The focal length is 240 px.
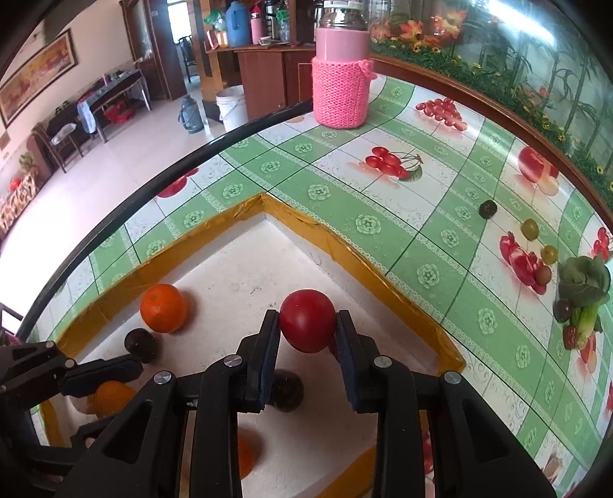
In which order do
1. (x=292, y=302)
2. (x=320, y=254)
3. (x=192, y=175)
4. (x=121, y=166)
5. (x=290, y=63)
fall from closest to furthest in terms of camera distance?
(x=292, y=302), (x=320, y=254), (x=192, y=175), (x=290, y=63), (x=121, y=166)

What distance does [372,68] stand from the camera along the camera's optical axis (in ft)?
0.682

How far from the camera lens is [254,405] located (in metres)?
0.063

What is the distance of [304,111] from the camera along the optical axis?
31.5 centimetres

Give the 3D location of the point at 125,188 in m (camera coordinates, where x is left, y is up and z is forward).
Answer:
(1.415, 0.532, 1.409)

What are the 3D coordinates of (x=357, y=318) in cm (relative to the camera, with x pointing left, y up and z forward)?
(-3.6, -4.2, 15.1)

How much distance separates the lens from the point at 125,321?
0.481 ft

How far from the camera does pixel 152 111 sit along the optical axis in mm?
2324

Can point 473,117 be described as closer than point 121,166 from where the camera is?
Yes

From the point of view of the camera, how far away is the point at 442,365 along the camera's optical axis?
0.103 meters

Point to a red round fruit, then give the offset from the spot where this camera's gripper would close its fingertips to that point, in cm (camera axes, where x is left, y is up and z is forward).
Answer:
(307, 320), offset (0.0, 0.7, -2.4)

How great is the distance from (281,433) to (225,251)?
0.458 ft

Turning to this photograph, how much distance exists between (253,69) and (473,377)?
158.7 cm

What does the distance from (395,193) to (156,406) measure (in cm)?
24.1

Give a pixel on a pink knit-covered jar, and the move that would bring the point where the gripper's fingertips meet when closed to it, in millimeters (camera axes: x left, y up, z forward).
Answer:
(341, 73), offset (-42, 249, 82)

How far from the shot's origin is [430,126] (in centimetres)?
29.5

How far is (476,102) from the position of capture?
58.9 centimetres

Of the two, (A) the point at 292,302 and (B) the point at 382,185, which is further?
(B) the point at 382,185

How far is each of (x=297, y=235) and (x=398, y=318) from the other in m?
0.089
